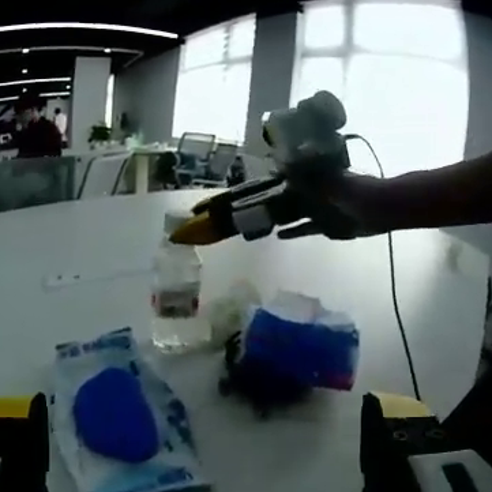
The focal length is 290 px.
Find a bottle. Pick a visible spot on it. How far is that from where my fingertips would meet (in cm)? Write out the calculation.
Where the fingertips would meet: pixel (212, 371), depth ≈ 12.4 cm
Bottle: pixel (181, 331), depth ≈ 35.6 cm
Forward = object depth − fingertip depth = 35.6 − 12.4 = 23.2 cm
Right of the fingertips ≈ -4.3 cm
Down from the fingertips ≈ 4.0 cm
Straight-line distance = √(forward² + right² + down²) = √(23.2² + (-4.3)² + 4.0²) = 23.9 cm
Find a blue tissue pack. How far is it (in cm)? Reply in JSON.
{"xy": [120, 491], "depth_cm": 16.8}
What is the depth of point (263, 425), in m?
0.254
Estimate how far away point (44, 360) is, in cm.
29.8
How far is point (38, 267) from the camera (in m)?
0.485
